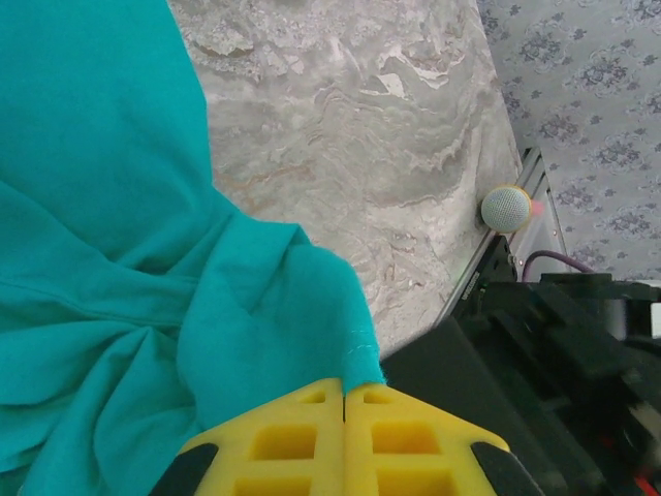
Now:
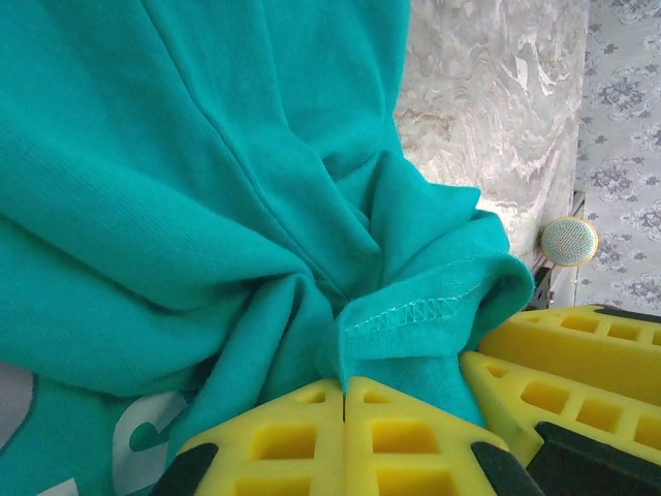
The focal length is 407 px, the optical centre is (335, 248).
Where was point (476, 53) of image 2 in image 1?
[322, 96]
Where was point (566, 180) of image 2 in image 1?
[502, 147]
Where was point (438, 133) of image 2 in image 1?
[298, 180]
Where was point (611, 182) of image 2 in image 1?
[560, 130]
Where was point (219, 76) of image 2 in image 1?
[24, 257]
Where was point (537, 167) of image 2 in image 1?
[450, 153]
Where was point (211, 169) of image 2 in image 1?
[40, 313]
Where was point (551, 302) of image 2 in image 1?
[517, 265]
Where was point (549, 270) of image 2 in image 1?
[503, 236]
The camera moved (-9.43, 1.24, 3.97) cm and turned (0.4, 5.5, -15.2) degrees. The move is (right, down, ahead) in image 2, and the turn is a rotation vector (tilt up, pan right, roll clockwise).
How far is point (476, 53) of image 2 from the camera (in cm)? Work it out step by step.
Match in image 1: (322, 96)
Lens distortion: small
With the camera's turn undone = (322, 96) rotated by (-0.4, -5.5, 15.2) degrees = (323, 96)
Shift in x = 323 - 476 = -153 px
Pixels from centre = 323 - 335 = -12 px
Depth = (focal length · move right - pixels from centre · move ahead) / shift = (407 · (-9.43) - (-12) · 3.97) / (-153) = (-3838.01 - (-47.64)) / (-153) = -3790.37 / (-153) = 24.8 cm
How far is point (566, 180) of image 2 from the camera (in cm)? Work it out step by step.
Match in image 1: (502, 147)
Lens distortion: small
With the camera's turn undone = (502, 147) rotated by (-0.4, -5.5, 15.2) degrees = (477, 194)
Shift in x = 477 - 566 = -89 px
Pixels from centre = 477 - 335 = 142 px
Depth = (focal length · move right - pixels from centre · move ahead) / shift = (407 · (-9.43) - 142 · 3.97) / (-89) = (-3838.01 - 563.74) / (-89) = -4401.75 / (-89) = 49.5 cm
